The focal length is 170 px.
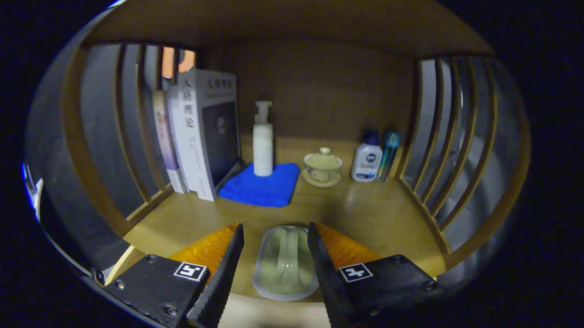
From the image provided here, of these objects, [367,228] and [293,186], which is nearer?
[367,228]

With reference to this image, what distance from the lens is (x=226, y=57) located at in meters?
0.307

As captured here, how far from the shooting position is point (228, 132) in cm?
34.3

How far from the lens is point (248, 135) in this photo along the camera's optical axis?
15.90 inches

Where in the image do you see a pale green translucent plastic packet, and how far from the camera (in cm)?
[286,265], 13.7 cm

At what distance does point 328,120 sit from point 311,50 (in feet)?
0.622

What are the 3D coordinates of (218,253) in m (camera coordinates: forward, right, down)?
(0.090, -0.047, 0.069)

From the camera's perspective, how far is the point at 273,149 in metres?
0.416

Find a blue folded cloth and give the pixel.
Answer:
(260,186)

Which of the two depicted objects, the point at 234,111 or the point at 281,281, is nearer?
the point at 281,281

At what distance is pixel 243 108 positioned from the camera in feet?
1.223

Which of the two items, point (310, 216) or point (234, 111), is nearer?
point (310, 216)

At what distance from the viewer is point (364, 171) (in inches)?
14.76

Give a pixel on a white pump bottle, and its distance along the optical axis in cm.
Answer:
(263, 145), 35.9 cm

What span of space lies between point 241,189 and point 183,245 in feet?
0.538

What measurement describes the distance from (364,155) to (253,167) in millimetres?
262

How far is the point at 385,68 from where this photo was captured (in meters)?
0.285

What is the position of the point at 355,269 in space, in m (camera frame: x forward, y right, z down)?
(0.068, 0.034, 0.063)

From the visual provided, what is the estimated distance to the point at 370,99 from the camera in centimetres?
33.0

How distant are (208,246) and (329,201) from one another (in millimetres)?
260

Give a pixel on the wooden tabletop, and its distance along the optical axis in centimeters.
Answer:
(376, 214), 28.1 centimeters
